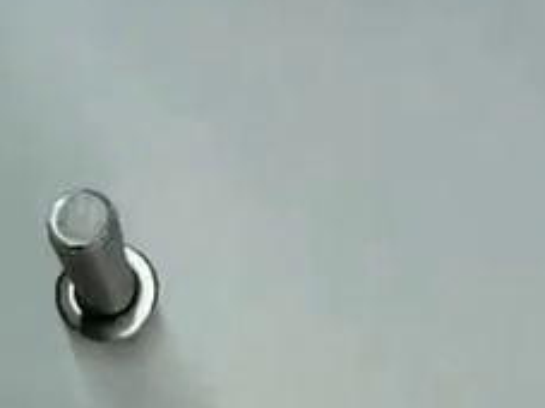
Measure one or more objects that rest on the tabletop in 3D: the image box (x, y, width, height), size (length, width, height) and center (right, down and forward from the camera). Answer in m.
silver metal bolt: [48, 190, 110, 151], [0.035, 0.023, 0.069], [-0.054, 0.025, 0.151] m

